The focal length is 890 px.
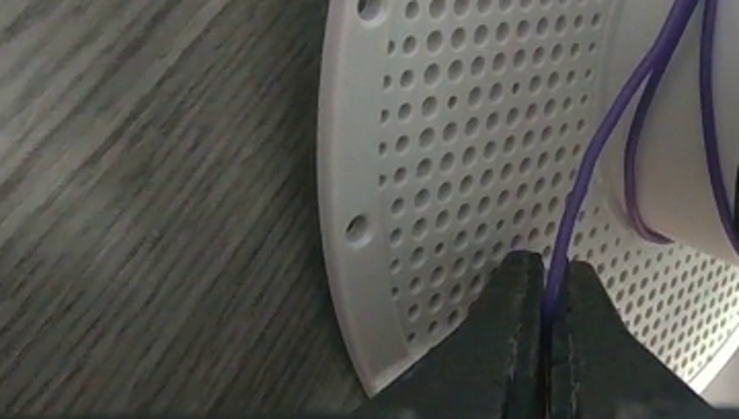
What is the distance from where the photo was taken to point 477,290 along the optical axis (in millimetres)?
143

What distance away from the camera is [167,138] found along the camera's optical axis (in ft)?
0.342

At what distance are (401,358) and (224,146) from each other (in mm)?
44

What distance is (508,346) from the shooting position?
0.099 m

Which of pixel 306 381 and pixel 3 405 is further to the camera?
pixel 306 381

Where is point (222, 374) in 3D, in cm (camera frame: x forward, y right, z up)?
(11.5, -1.7, -2.0)

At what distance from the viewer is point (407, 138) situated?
0.122 meters

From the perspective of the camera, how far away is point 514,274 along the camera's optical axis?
0.126 m

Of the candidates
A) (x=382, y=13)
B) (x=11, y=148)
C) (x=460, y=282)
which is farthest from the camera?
(x=460, y=282)

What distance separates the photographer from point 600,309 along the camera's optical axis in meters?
0.110

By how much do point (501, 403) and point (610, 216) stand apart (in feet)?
0.260

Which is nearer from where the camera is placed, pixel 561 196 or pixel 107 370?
pixel 107 370

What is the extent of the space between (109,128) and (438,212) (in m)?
0.050

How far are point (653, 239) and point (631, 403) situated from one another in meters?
0.086

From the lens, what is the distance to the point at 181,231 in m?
0.107

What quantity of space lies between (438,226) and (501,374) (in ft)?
0.144

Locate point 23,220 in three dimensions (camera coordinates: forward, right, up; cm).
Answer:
(9.2, -3.2, -0.1)

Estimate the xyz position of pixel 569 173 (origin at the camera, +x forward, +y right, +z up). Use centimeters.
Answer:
(14.7, 3.4, 0.6)

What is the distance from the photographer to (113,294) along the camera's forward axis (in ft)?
0.330

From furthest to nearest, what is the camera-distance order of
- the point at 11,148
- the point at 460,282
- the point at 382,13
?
1. the point at 460,282
2. the point at 382,13
3. the point at 11,148

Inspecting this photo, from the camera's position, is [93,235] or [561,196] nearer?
[93,235]

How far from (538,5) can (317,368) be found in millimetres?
61

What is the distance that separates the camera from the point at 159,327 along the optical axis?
4.18 inches
